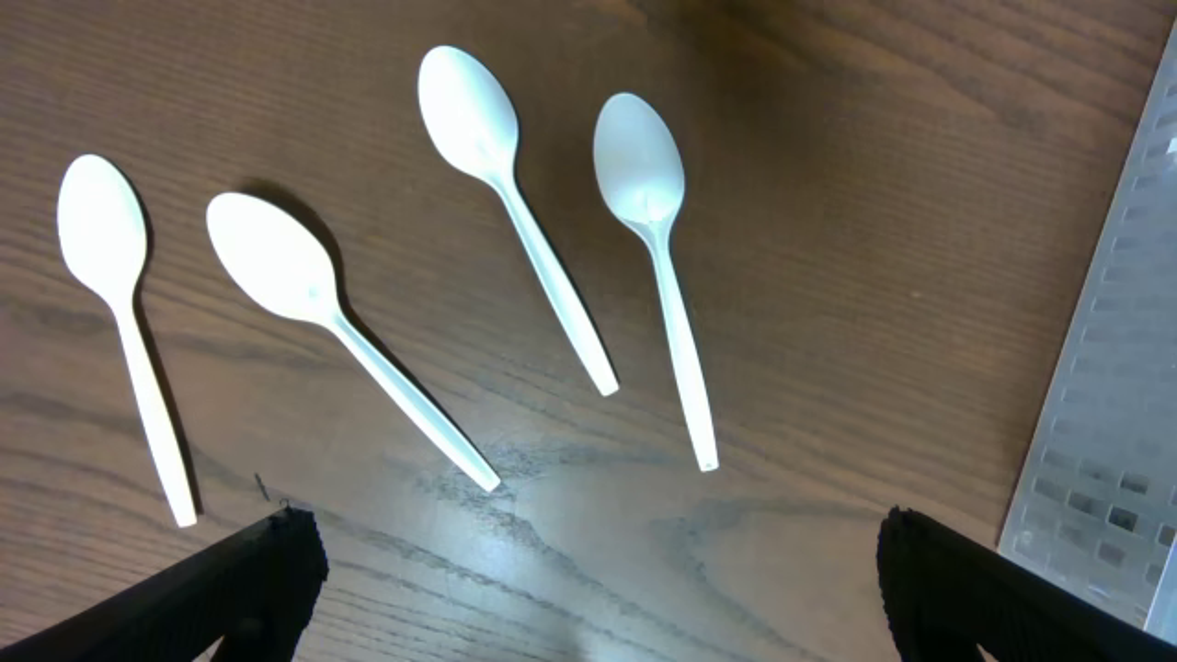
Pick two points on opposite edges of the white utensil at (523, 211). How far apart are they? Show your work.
True size ≈ 15.7 cm
Opposite edges: (431, 50), (609, 363)
Size in pixels = sqrt((609 - 431)^2 + (363 - 50)^2) = 360 px
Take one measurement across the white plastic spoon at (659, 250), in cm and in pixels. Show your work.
True size ≈ 17.0 cm
Opposite edges: (620, 93), (713, 468)
Size in pixels = sqrt((713 - 620)^2 + (468 - 93)^2) = 386 px
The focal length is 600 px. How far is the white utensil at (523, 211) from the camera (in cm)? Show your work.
Distance = focal length * true size / size in pixels = 600 * 15.7 / 360 = 26.2 cm
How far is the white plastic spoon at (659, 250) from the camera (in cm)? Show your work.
Distance = focal length * true size / size in pixels = 600 * 17.0 / 386 = 26.4 cm
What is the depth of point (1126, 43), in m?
0.259
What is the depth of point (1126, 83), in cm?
26.0
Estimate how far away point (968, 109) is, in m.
0.260
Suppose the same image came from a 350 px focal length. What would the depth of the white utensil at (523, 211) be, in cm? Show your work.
Distance = focal length * true size / size in pixels = 350 * 15.7 / 360 = 15.3 cm
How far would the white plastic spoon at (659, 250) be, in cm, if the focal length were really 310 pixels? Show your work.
Distance = focal length * true size / size in pixels = 310 * 17.0 / 386 = 13.7 cm
